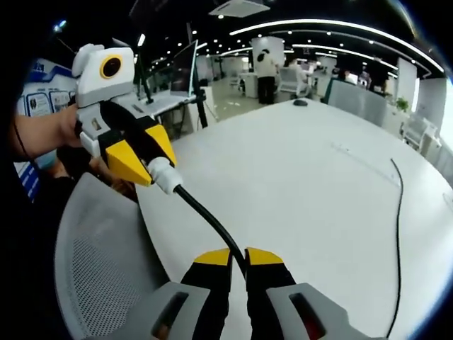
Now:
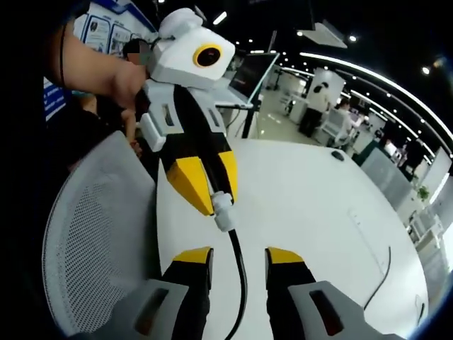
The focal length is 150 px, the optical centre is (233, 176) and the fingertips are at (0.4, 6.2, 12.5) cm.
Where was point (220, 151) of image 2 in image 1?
[146, 128]
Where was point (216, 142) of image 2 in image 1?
[142, 124]
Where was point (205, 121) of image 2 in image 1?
[130, 114]
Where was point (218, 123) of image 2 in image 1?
[142, 111]
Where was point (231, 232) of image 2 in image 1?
[178, 190]
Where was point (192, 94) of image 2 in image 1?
[115, 102]
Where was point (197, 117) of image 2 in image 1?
[122, 115]
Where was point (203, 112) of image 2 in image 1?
[127, 109]
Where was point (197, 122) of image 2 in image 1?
[123, 117]
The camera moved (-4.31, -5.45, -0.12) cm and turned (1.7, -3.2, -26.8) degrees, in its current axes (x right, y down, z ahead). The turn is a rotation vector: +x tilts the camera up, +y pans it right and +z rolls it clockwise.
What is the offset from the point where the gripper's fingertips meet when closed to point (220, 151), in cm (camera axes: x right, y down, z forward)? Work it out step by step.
Match in image 1: (146, 128)
Lens distortion: too large to triangulate
Depth by eye ≈ 13.2 cm
Right of the camera = (x − centre x) × depth / focal length = (220 − 233) × 13.2 / 150 = -1.1 cm
Down from the camera = (y − centre y) × depth / focal length = (151 − 176) × 13.2 / 150 = -2.2 cm
Offset = (right, down, depth) − fingertips = (-1.1, -2.2, 13.2) − (0.4, 6.2, 12.5) = (-1.5, -8.4, 0.7) cm
Would the fingertips close on that exact spot? no
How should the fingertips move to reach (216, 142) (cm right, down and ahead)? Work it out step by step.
Match in image 1: (142, 124)
Lens distortion: too large to triangulate
Depth by eye ≈ 13.3 cm
Right of the camera = (x − centre x) × depth / focal length = (216 − 233) × 13.3 / 150 = -1.5 cm
Down from the camera = (y − centre y) × depth / focal length = (142 − 176) × 13.3 / 150 = -3.0 cm
Offset = (right, down, depth) − fingertips = (-1.5, -3.0, 13.3) − (0.4, 6.2, 12.5) = (-1.9, -9.2, 0.8) cm
Would the fingertips close on that exact spot? no
